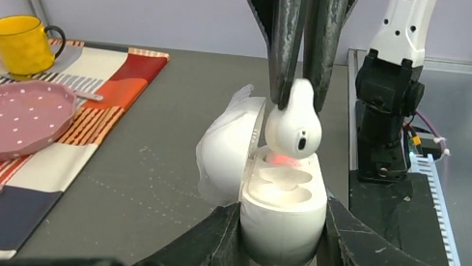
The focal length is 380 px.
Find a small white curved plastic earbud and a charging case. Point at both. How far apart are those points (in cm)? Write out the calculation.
Small white curved plastic earbud: at (292, 133), depth: about 10.2 cm
Charging case: at (280, 193), depth: about 10.1 cm
Difference across the image: about 1.6 cm
Depth difference = 10.2 - 10.1 = 0.1 cm
Total distance = sqrt(difference across the image^2 + depth difference^2) = sqrt(1.6^2 + 0.1^2) = 1.6 cm
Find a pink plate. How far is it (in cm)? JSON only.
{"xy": [14, 119], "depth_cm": 59.8}
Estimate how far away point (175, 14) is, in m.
0.84
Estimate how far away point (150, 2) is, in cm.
82.8
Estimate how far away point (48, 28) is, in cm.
83.6
